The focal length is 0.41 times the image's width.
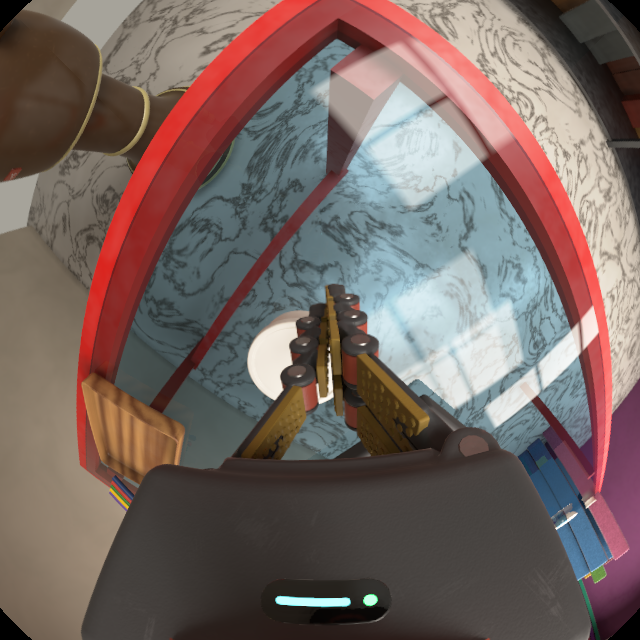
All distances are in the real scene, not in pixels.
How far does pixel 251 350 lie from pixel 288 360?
0.037 metres

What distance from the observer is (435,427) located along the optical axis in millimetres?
62

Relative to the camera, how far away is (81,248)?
1.134m

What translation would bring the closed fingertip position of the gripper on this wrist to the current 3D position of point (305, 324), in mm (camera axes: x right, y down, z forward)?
(-14, 0, -20)

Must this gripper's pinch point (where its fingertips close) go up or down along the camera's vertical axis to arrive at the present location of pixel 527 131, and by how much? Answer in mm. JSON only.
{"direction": "up", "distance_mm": 223}

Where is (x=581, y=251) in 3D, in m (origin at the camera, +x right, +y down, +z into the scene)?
(0.377, -0.099, 0.228)

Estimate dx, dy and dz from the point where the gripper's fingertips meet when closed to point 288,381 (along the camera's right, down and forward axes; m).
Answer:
(-0.018, 0.022, -0.068)

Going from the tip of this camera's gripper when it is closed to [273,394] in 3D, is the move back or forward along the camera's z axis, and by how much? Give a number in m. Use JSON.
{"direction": "forward", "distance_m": 0.093}

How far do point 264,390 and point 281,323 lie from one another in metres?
0.080

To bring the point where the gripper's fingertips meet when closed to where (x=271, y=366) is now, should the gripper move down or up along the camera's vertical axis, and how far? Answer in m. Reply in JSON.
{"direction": "down", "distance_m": 0.042}

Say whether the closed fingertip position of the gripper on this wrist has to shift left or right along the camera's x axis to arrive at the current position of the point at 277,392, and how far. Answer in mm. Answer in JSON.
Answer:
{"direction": "left", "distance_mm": 50}

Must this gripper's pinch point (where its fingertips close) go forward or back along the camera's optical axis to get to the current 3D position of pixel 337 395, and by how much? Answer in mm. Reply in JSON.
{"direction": "back", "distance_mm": 53}

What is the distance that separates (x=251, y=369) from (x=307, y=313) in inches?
3.12

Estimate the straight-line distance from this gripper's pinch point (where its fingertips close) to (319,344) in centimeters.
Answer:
3.3

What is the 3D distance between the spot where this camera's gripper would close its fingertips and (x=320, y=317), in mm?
13

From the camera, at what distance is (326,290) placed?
0.164 m

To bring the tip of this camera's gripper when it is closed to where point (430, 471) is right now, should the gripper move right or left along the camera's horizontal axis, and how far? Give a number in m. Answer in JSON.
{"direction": "right", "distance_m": 0.017}

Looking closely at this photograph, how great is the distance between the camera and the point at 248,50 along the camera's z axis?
0.155 meters

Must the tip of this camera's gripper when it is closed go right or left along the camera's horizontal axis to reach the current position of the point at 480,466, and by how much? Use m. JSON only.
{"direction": "right", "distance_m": 0.027}

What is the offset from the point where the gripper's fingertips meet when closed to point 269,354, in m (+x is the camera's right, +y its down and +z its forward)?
(-0.053, 0.030, 0.073)
